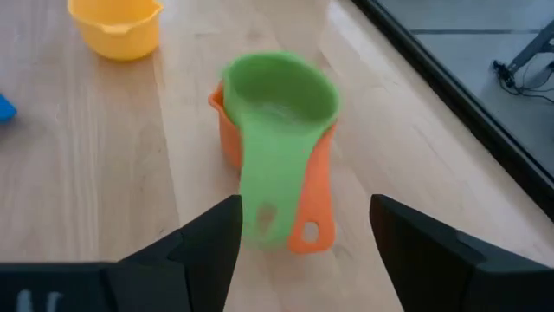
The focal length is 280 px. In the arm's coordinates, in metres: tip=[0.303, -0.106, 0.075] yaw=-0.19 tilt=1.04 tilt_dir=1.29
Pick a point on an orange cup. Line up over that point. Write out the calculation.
Orange cup: pixel (307, 217)
Going straight down, the gripper lands at: (273, 271)
Offset right in the image ≈ 0.012 m
Offset up in the image ≈ 0.015 m
Image right, in the arm's axes = (cos(yaw), sin(yaw)) = (cos(-0.19), sin(-0.19)) = (0.982, -0.189)
Image up, in the arm's axes = (-sin(yaw), cos(yaw)) = (0.189, 0.982)
Move = offset right × image right + offset up × image up = 0.012 × (0.982, -0.189) + 0.015 × (0.189, 0.982) = (0.015, 0.012) m
Target = tip + move = (0.303, -0.106) + (0.015, 0.012) = (0.318, -0.094) m
Length of the move = √(0.015² + 0.012²) = 0.019 m
Already lined up (within 0.02 m)? 0.019 < 0.02, so yes
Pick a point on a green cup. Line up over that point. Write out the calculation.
Green cup: pixel (277, 96)
Going straight down, the gripper lands at: (273, 271)
Offset right in the image ≈ -0.003 m
Offset up in the image ≈ 0.123 m
Image right, in the arm's axes = (cos(yaw), sin(yaw)) = (cos(-0.19), sin(-0.19)) = (0.982, -0.189)
Image up, in the arm's axes = (-sin(yaw), cos(yaw)) = (0.189, 0.982)
Move = offset right × image right + offset up × image up = -0.003 × (0.982, -0.189) + 0.123 × (0.189, 0.982) = (0.020, 0.121) m
Target = tip + move = (0.303, -0.106) + (0.020, 0.121) = (0.323, 0.015) m
Length of the move = √(0.020² + 0.121²) = 0.123 m
Already lined up (within 0.02 m)? 0.123 ≥ 0.02, so no
